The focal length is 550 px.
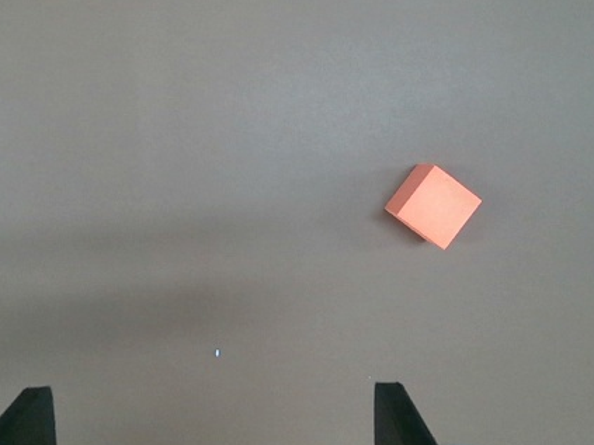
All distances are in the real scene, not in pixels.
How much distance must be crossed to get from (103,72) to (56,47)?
0.06m

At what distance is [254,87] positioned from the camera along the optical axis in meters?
0.58

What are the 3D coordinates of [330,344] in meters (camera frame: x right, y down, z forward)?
(0.036, 0.135, 0.616)

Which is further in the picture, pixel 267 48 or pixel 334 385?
pixel 334 385

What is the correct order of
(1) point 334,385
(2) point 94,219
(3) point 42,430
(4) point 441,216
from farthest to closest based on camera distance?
(1) point 334,385
(2) point 94,219
(4) point 441,216
(3) point 42,430

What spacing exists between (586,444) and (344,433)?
27.1 cm

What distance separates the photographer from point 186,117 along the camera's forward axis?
576 mm

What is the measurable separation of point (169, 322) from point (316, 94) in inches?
11.73

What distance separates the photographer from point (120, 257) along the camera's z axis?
590 millimetres

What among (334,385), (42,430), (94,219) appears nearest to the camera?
(42,430)

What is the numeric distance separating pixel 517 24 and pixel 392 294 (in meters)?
0.32

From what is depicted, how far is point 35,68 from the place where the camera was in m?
0.56

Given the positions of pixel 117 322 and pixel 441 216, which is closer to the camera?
pixel 441 216

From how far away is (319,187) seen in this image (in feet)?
1.95

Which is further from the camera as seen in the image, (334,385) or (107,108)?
(334,385)

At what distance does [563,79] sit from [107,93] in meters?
0.49

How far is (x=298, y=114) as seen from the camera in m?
0.58

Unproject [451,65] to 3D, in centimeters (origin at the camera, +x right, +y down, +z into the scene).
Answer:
(16.3, -16.8, 58.6)

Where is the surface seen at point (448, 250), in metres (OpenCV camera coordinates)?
(0.164, 0.030, 0.611)

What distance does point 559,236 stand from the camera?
616 millimetres

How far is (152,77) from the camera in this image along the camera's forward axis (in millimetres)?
568

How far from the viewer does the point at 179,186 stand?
58.4 cm

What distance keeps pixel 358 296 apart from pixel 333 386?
106 mm
